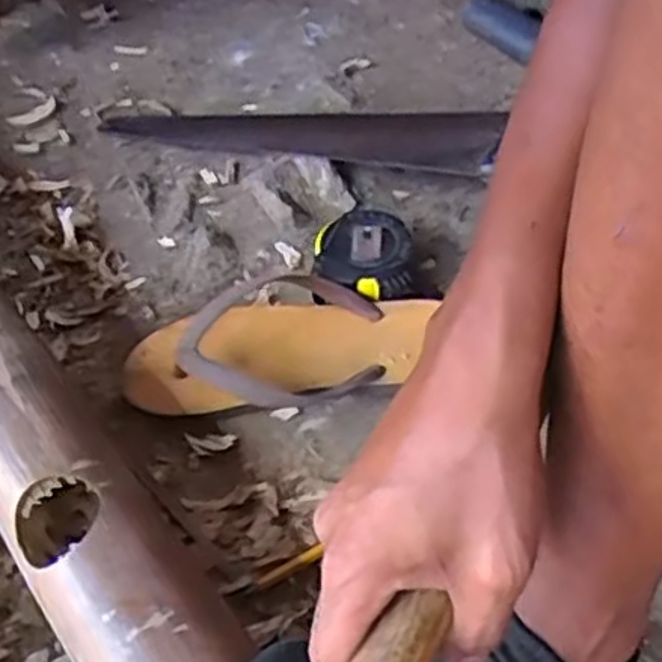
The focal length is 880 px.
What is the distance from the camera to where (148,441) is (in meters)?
0.62

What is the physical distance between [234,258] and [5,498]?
11.16 inches

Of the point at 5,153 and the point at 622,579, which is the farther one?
the point at 5,153

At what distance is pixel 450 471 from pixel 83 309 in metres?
0.49

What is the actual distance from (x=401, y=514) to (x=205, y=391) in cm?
34.9

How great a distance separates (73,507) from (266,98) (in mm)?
475

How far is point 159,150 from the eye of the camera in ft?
2.73

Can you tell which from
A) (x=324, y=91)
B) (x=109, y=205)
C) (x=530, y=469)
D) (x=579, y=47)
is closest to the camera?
(x=530, y=469)

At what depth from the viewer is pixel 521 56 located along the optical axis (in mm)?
882

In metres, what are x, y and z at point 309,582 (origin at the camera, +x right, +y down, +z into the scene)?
(-0.013, 0.153, 0.530)

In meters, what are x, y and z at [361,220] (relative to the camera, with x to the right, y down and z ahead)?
(0.024, -0.085, 0.684)

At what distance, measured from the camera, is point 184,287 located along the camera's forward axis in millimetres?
707

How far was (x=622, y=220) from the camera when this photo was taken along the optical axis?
0.26 m

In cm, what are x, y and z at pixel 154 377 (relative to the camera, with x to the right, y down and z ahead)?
(-12.6, 3.4, 63.9)

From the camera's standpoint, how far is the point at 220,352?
655 mm

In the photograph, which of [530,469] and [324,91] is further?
[324,91]

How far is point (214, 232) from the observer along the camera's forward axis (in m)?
0.74

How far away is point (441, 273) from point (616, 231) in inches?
16.87

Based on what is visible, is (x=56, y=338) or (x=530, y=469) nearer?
(x=530, y=469)

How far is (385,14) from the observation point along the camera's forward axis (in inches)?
38.49

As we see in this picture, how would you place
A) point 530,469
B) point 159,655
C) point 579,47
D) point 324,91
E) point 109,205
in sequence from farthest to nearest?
point 324,91, point 109,205, point 159,655, point 579,47, point 530,469

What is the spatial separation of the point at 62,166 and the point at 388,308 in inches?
14.32

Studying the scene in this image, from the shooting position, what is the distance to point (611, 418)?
31.8 cm
